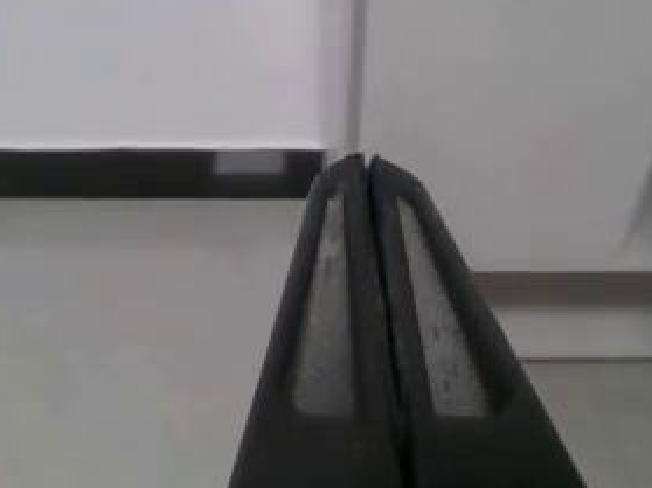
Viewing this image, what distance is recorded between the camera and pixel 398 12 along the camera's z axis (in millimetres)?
549

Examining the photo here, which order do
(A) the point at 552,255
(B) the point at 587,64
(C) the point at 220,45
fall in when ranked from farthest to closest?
1. (C) the point at 220,45
2. (A) the point at 552,255
3. (B) the point at 587,64

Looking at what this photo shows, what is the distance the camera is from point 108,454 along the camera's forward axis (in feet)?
2.444

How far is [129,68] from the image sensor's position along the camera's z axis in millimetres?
875

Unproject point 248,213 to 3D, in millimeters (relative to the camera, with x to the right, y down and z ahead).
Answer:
(-103, -40, 974)

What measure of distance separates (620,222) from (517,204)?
0.106 m

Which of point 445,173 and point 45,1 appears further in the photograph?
point 45,1

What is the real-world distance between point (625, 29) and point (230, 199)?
55.6 cm

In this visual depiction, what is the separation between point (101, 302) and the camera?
870 millimetres

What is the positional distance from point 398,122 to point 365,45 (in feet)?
0.249

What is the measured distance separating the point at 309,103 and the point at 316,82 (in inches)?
1.20

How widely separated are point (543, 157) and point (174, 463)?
0.448 metres

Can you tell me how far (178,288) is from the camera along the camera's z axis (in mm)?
888

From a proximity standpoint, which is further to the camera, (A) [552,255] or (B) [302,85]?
(B) [302,85]

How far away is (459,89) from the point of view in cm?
59.7

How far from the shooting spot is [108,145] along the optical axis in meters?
0.940

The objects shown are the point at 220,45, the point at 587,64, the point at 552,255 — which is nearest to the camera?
the point at 587,64

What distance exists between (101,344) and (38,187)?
0.255 m

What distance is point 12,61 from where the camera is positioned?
861 millimetres

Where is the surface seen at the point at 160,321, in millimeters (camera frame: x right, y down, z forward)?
(-190, 87, 856)

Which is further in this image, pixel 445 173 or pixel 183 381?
pixel 183 381

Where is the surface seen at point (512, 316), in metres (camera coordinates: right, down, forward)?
(0.202, 0.079, 0.844)

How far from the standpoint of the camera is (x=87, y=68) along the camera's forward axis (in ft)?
2.862
